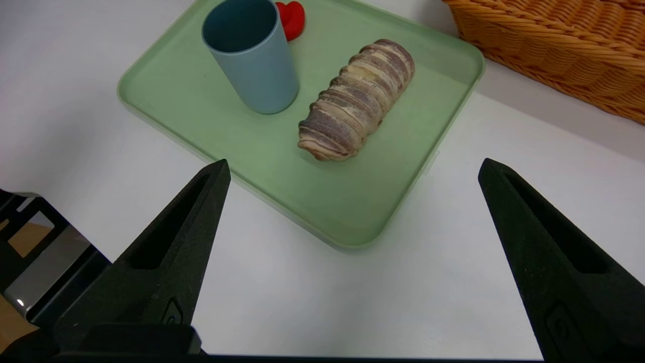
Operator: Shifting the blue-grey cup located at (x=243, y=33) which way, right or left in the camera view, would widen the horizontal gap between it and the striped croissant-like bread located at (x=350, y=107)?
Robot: left
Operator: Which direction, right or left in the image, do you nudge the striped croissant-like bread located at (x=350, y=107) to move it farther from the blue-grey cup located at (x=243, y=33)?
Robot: right
